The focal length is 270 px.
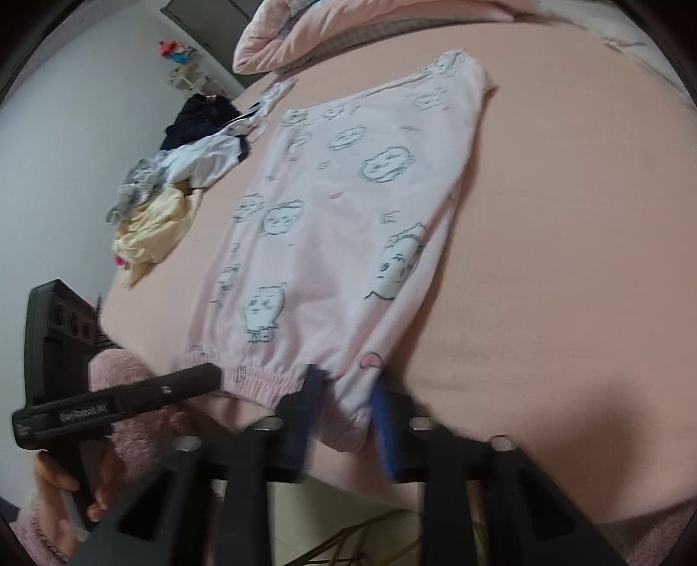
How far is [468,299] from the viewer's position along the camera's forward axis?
0.117 m

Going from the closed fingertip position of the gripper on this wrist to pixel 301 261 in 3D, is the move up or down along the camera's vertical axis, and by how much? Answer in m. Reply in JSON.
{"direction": "up", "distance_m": 0.056}

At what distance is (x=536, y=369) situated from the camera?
89mm

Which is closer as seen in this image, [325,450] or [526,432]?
[526,432]

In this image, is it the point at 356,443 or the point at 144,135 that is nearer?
the point at 356,443

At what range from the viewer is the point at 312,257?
0.490 feet

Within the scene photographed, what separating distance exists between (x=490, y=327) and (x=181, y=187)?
1.748ft

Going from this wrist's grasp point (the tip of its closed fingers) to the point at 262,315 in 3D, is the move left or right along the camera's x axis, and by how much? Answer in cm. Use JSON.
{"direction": "left", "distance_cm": 4.9}

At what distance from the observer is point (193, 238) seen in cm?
32.8

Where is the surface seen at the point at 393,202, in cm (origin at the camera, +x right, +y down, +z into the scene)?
(2.4, -5.1, 14.1)

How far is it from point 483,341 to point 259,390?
0.109 metres

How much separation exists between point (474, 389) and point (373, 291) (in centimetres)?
6.1

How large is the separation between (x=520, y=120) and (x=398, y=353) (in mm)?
194

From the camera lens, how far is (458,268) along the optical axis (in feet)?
0.409

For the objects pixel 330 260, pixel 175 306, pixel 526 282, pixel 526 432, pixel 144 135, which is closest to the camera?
pixel 526 432

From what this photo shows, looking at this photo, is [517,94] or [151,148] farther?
[151,148]

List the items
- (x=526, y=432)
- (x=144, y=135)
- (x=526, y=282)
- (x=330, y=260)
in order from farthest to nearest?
(x=144, y=135)
(x=330, y=260)
(x=526, y=282)
(x=526, y=432)

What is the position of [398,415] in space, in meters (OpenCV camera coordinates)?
(0.015, 0.038, 0.078)

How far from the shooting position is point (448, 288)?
0.123 m

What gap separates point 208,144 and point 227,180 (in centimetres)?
12.9

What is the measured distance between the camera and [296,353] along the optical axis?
126 millimetres

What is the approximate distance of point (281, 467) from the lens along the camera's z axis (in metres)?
0.058

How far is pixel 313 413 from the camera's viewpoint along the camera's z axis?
0.081 m

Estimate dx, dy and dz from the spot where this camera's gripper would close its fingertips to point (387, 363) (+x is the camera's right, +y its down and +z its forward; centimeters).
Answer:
(1.6, -0.6, -1.1)

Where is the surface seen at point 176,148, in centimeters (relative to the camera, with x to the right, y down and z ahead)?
(-39.5, -33.5, 45.2)

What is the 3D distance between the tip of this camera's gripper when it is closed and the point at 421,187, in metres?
0.104

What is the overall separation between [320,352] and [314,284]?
38 mm
